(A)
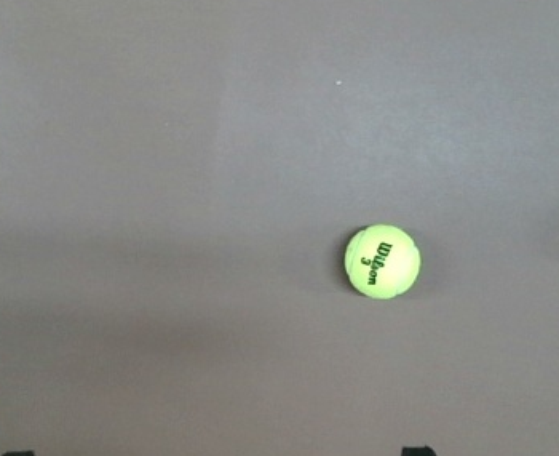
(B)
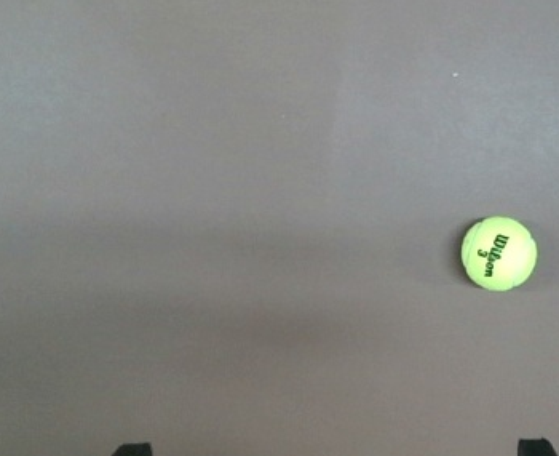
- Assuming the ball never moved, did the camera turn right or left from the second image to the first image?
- right
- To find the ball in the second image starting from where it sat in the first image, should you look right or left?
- right
